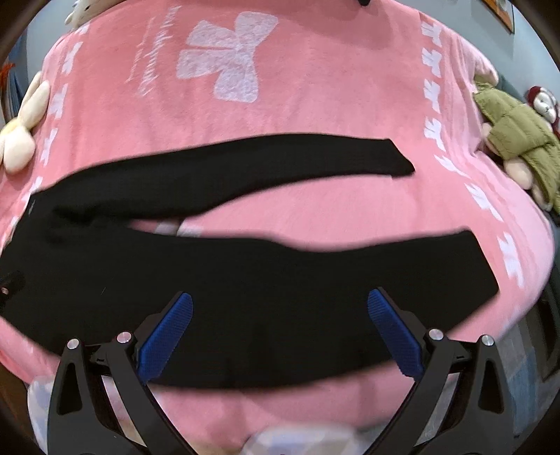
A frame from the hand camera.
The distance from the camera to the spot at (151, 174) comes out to twenty-eight centimetres.
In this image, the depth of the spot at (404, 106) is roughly forty-four centimetres.
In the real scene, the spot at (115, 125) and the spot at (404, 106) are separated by seventy-four centimetres, point to point.
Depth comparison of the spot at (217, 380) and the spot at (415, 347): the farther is the spot at (217, 380).
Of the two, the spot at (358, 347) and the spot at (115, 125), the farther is the spot at (115, 125).
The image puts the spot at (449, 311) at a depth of seventeen centimetres.
